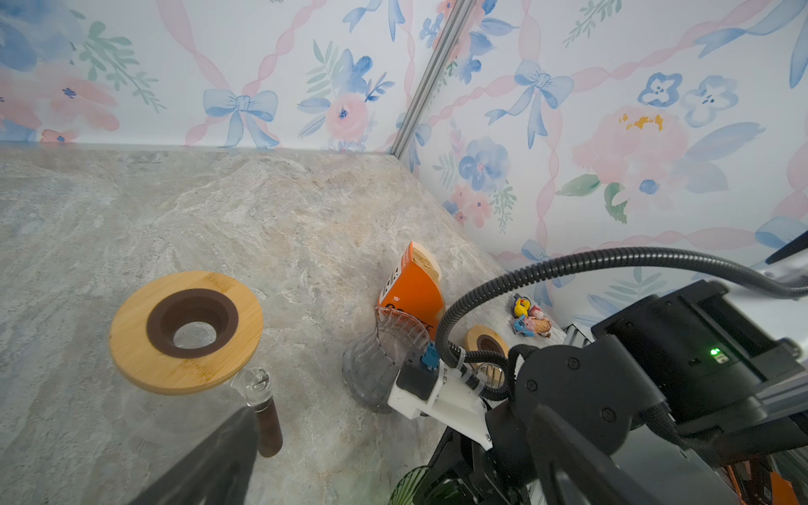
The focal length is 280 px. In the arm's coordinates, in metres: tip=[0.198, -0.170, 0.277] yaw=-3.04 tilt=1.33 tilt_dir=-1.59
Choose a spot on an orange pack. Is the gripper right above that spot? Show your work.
Orange pack: at (410, 293)
Spot straight below the gripper: below the picture
Gap right in the picture ≈ 0.122 m
Gap up in the picture ≈ 0.261 m
Picture right, in the arm's axes = (cos(yaw), sin(yaw)) = (cos(-3.04), sin(-3.04)) = (-0.995, -0.101)
Picture up, in the arm's axes = (-sin(yaw), cos(yaw)) = (0.101, -0.995)
Move = gap right * picture right + gap up * picture up = 0.122 * (-0.995, -0.101) + 0.261 * (0.101, -0.995) = (-0.095, -0.272) m
New position = tip + move = (0.198, -0.170) + (-0.095, -0.272) = (0.103, -0.442) m
Length of the move = sqrt((-0.095)^2 + (-0.272)^2) = 0.288 m
Lined up (within 0.02 m)? 0.288 >= 0.02, so no
